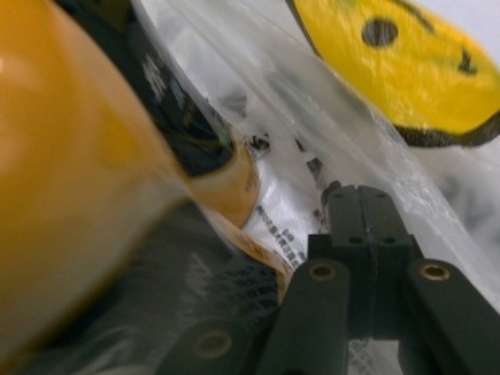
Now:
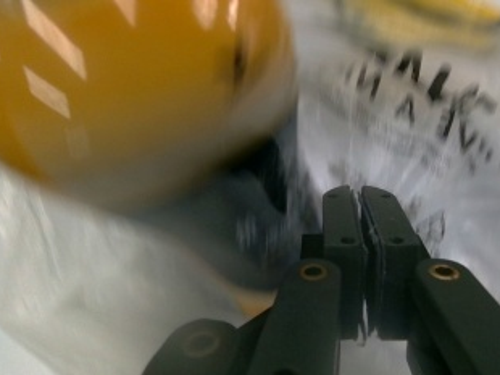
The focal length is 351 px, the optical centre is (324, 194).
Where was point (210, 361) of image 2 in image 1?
on the gripper
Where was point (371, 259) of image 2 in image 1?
on the gripper
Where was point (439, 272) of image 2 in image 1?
on the gripper
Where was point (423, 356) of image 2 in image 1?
on the gripper
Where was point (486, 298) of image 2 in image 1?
on the gripper
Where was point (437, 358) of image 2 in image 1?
on the gripper
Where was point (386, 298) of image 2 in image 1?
on the gripper
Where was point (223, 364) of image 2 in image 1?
on the gripper
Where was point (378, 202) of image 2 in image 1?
on the gripper
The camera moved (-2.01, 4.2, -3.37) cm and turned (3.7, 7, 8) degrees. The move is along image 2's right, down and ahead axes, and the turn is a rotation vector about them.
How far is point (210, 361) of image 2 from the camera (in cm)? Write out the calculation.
In image 1: it moves with the camera, so can't triangulate
Depth ≈ 5.3 cm
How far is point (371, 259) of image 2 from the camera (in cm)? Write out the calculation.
In image 1: it moves with the camera, so can't triangulate
Depth ≈ 8.1 cm
